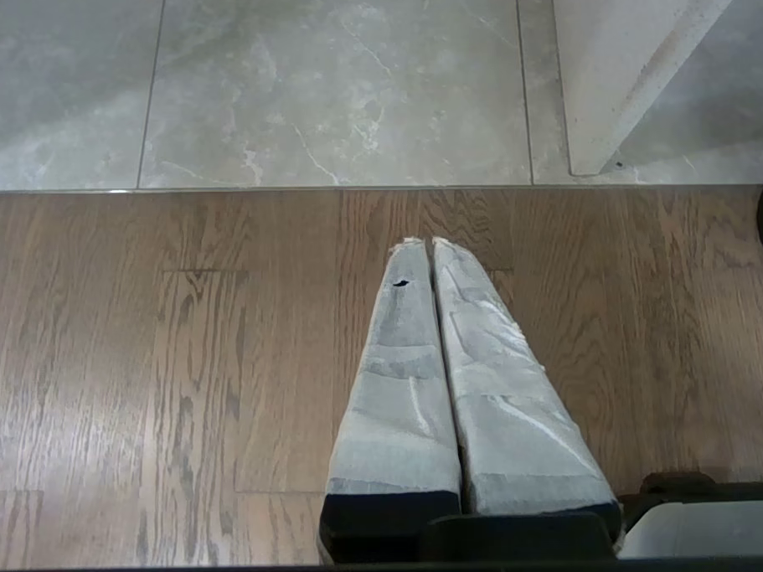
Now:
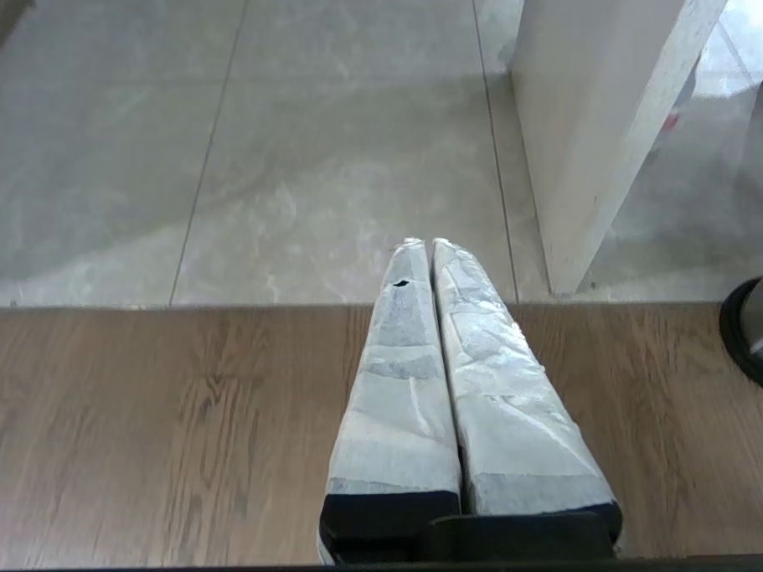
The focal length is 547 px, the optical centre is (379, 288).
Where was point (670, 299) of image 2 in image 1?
[705, 181]
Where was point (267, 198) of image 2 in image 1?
[241, 55]
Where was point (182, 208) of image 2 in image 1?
[140, 67]
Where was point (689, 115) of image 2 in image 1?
out of view
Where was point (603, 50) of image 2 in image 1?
out of view
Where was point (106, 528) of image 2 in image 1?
[95, 430]
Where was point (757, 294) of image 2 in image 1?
out of view
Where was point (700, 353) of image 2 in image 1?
[730, 244]
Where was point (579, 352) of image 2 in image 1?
[597, 243]
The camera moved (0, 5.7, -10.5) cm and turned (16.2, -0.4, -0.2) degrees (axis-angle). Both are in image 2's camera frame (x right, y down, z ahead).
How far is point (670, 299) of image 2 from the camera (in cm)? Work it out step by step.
Same point in image 1: (705, 181)
Lens distortion: small
With the camera's turn undone = (705, 181) rotated by (-16.2, 0.4, 0.2) degrees = (706, 338)
Disparity in y = 338 - 299 = 39 px
Pixels from centre = 338 - 288 = 50 px
Depth = (focal length * move down - pixels from centre * move ahead) / disparity = (547 * 5.7 - 50 * (-10.5)) / 39 = (3117.9 - (-525)) / 39 = 3642.9 / 39 = 93.4 cm
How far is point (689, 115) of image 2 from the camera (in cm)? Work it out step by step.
Same point in image 1: out of view, so can't triangulate
Estimated depth ≈ 118.5 cm
